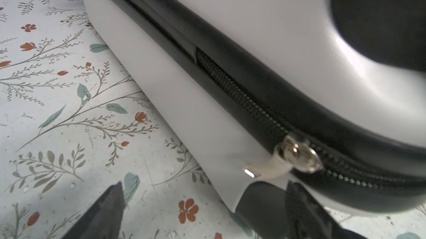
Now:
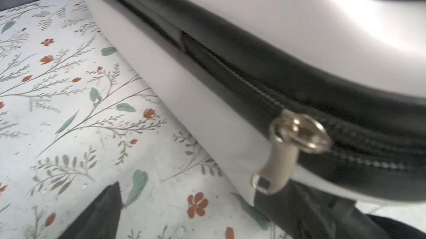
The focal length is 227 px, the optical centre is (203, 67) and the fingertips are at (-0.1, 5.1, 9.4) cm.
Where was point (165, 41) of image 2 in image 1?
[178, 52]
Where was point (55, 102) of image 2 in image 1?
[38, 93]
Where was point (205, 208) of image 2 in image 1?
[195, 214]
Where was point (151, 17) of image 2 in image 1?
[165, 27]
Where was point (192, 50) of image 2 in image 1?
[207, 67]
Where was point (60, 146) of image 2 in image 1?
[44, 141]
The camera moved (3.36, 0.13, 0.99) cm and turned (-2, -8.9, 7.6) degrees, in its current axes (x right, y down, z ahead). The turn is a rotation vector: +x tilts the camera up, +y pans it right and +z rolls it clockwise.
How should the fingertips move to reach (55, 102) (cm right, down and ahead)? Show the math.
Same point in image 1: (38, 93)
Lens distortion: small
Corrected for the turn = (38, 93) rotated by (2, 8.9, -7.6) degrees = (91, 100)
Parallax in x = 91 - 55 = 36 px
Pixels from centre = 91 - 203 = -112 px
Depth = (focal length * move right - pixels from centre * move ahead) / parallax = (227 * 3.36 - (-112) * 0.99) / 36 = (762.72 - (-110.88)) / 36 = 873.6 / 36 = 24.3 cm
Right of the camera ~ -16.0 cm
Down from the camera ~ 3.5 cm
Offset = (right, down, depth) - fingertips = (-16.0, 3.5, 24.3) - (-0.1, 5.1, 9.4) = (-15.9, -1.6, 14.9) cm
Between the fingers? no
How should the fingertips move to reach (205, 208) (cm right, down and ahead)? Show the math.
Same point in image 1: (195, 214)
Lens distortion: small
Corrected for the turn = (195, 214) rotated by (2, 8.9, -7.6) degrees = (249, 202)
Parallax in x = 249 - 205 = 44 px
Pixels from centre = 249 - 203 = 46 px
Depth = (focal length * move right - pixels from centre * move ahead) / parallax = (227 * 3.36 - 46 * 0.99) / 44 = (762.72 - 45.54) / 44 = 717.18 / 44 = 16.3 cm
Right of the camera ~ 0.1 cm
Down from the camera ~ 9.5 cm
Offset = (right, down, depth) - fingertips = (0.1, 9.5, 16.3) - (-0.1, 5.1, 9.4) = (0.2, 4.4, 6.9) cm
Between the fingers? no
